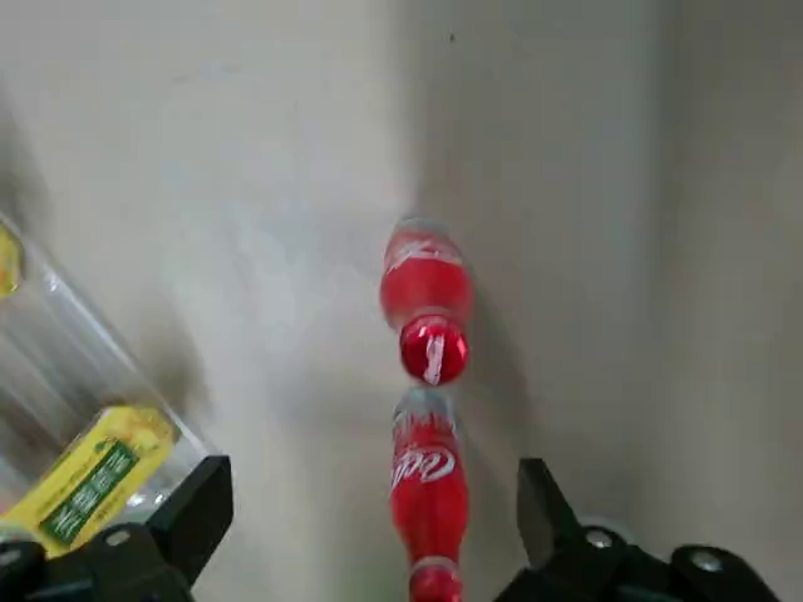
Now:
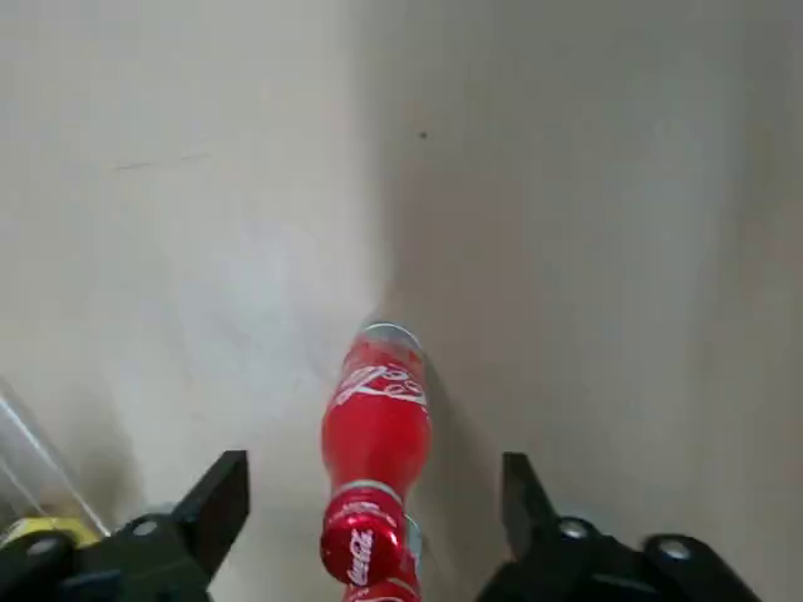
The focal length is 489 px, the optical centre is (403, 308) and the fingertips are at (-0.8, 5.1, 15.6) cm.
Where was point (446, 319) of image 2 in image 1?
[473, 213]
